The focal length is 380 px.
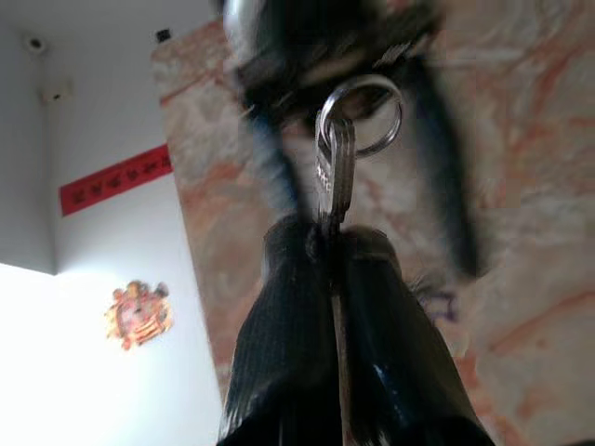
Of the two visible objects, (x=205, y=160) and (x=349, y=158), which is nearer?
(x=349, y=158)

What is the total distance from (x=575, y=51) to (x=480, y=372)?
483 mm

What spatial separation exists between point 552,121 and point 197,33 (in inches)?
27.28

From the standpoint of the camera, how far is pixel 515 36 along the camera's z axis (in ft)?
1.92

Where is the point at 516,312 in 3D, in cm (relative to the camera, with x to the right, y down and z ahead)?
(26.8, 10.8, 47.2)

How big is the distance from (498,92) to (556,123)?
92 millimetres

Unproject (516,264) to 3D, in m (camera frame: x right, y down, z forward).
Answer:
(0.277, 0.049, 0.488)

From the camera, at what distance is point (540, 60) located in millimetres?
562

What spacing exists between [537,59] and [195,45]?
25.09 inches

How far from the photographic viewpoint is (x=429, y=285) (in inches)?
20.03

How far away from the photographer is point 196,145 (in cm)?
70.0

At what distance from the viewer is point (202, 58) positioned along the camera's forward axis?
77.3 cm

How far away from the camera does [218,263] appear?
24.23 inches

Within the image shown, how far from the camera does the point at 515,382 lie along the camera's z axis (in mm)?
450

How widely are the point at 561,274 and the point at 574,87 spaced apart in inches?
10.83

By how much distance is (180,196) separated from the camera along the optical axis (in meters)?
0.68

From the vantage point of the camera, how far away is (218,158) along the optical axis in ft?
2.22

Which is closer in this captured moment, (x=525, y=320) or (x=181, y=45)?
(x=525, y=320)

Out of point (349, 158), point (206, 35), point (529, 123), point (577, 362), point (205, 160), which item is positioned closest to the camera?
point (349, 158)

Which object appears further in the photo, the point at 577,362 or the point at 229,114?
the point at 229,114

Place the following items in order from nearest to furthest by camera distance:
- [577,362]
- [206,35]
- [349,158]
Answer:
[349,158] < [577,362] < [206,35]

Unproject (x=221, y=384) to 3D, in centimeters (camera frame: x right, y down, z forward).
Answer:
(-12.0, 23.3, 55.6)

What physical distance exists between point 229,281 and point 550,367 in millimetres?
446
